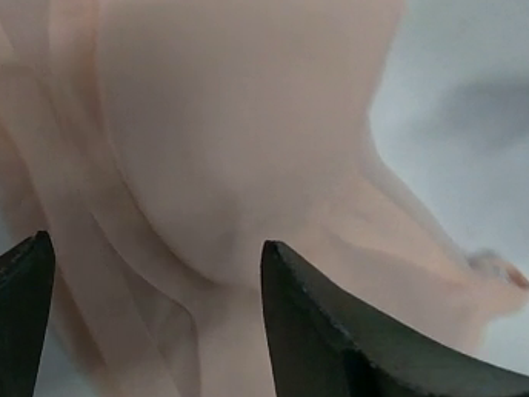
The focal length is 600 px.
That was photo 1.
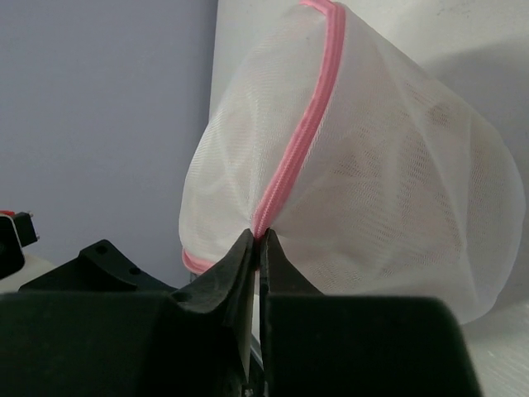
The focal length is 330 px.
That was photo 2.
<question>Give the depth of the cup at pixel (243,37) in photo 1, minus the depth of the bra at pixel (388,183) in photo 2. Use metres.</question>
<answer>0.047</answer>
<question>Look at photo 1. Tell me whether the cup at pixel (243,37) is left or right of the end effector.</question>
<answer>right</answer>
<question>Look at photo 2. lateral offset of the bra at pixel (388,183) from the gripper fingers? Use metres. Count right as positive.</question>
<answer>+0.057</answer>
